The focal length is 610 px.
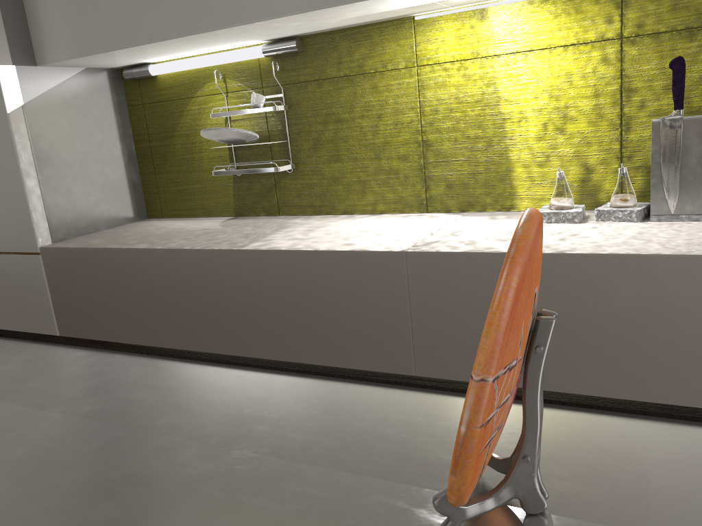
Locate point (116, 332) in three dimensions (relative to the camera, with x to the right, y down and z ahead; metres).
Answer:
(-0.71, 0.21, 1.84)

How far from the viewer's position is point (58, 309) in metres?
1.94

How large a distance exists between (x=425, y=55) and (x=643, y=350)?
962 millimetres

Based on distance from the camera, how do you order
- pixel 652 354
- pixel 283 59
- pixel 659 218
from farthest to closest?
pixel 283 59
pixel 659 218
pixel 652 354

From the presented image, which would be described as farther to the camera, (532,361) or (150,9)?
(150,9)

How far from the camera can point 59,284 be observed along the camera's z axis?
1.91m

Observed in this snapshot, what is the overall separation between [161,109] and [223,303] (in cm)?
89

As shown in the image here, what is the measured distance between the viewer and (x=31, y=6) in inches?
72.1

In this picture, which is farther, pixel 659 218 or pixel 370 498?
pixel 659 218

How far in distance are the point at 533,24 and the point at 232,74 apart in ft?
3.12

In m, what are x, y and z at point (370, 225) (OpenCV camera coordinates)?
(0.05, -0.10, 1.68)

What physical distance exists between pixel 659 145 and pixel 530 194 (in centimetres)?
37

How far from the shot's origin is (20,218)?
1903 mm

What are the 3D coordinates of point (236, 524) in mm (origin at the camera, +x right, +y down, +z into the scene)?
(-76, 174, 404)

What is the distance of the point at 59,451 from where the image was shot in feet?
1.72

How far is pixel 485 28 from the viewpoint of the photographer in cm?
158

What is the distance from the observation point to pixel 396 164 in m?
1.79

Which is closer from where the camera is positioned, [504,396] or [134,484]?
[504,396]

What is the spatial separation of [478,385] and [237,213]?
1.88 m

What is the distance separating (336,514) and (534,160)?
1.37 m

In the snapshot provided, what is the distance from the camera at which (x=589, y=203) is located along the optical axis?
157 cm

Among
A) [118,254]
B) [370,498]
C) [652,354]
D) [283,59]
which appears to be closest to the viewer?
[370,498]

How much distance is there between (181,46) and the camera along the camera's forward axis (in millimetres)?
1774
